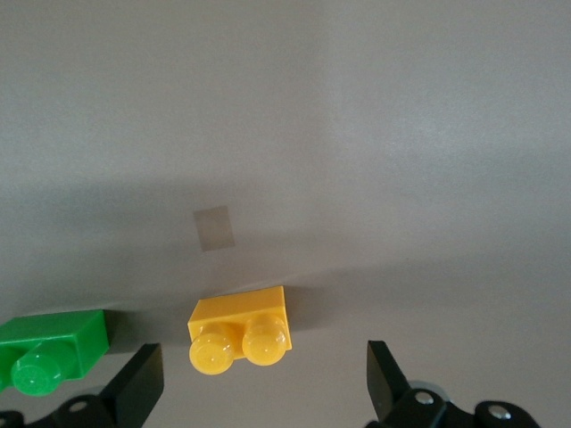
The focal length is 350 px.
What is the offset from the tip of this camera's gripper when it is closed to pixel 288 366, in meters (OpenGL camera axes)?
(0.011, -0.053, -0.103)

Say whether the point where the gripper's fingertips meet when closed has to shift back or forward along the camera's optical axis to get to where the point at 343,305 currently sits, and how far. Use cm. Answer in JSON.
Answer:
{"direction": "forward", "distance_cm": 9.9}

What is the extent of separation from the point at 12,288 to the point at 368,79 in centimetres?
29.3

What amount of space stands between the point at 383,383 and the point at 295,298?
14.1cm

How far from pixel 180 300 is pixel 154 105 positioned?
0.139 meters

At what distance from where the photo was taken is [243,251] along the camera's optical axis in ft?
0.828

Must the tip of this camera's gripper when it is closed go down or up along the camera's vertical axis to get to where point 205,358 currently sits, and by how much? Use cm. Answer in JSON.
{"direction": "down", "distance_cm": 2.1}

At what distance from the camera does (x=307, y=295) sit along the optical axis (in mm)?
260

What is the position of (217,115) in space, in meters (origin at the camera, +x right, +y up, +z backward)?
(-0.049, 0.070, -0.236)

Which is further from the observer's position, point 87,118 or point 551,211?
point 551,211

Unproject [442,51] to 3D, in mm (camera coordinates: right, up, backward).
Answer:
(107, 116, -238)

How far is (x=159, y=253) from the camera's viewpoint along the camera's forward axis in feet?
0.817

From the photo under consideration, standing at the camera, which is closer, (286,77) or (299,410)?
(286,77)

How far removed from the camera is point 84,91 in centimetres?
22.9

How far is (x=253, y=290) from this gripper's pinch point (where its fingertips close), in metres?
0.095

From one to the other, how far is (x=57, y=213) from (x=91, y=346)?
0.095m

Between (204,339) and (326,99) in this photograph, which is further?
(326,99)

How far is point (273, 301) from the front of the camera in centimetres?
23.5

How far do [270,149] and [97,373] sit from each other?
0.697 ft

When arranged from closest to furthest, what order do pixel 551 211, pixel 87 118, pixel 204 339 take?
pixel 204 339 → pixel 87 118 → pixel 551 211

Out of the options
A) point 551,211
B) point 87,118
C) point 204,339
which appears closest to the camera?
point 204,339

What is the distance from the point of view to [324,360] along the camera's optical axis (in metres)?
0.269

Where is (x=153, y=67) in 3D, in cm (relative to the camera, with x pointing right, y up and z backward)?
(-9.0, 10.1, -22.9)

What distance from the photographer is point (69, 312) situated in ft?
0.823

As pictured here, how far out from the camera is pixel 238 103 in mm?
236

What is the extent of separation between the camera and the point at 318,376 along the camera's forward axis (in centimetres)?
27.0

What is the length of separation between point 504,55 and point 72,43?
0.963 feet
